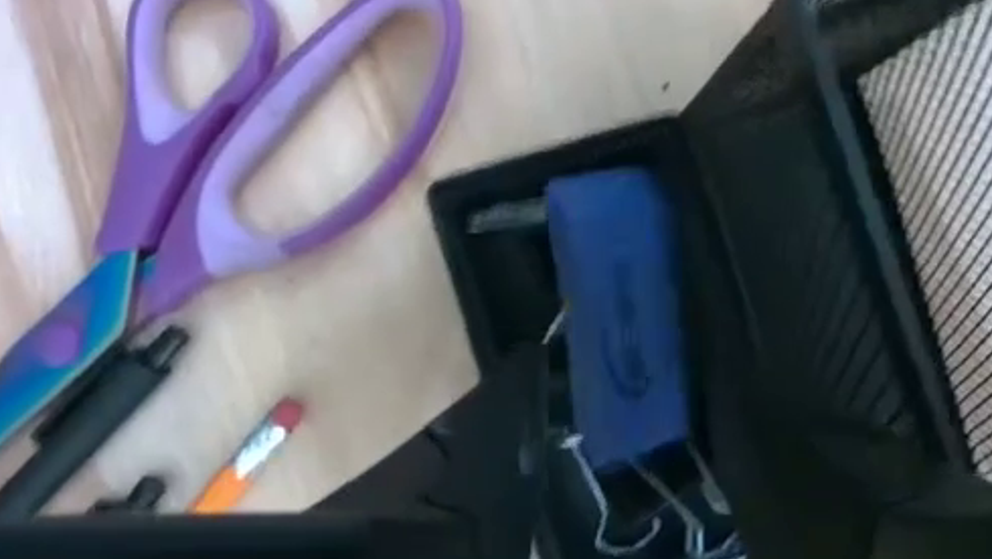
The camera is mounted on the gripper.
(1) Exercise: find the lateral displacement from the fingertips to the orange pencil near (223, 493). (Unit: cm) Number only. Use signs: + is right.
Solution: -10
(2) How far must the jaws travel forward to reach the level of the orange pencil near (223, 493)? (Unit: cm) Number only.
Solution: 3
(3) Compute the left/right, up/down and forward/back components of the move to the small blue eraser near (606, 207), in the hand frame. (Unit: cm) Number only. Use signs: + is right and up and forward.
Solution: (-1, 2, 3)
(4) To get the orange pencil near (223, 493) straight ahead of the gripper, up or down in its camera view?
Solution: down
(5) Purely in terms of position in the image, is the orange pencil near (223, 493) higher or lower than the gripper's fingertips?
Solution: lower
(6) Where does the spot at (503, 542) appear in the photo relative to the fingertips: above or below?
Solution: below
